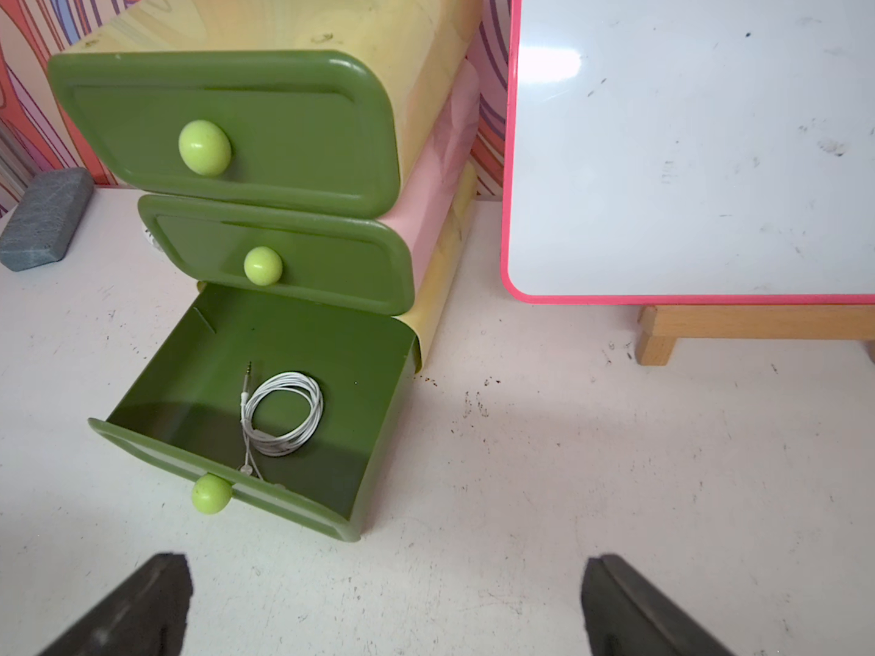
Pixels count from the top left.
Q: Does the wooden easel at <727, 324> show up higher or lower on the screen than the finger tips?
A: Higher
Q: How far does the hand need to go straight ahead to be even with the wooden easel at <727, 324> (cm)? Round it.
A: Approx. 19cm
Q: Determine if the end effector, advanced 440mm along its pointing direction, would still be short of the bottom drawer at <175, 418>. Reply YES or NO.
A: NO
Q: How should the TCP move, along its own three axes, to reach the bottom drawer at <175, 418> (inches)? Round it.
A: Left 7in; down 5in; forward 8in
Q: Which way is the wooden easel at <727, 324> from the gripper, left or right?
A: Right
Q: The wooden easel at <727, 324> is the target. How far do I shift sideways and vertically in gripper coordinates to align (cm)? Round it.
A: Right 22cm; down 2cm
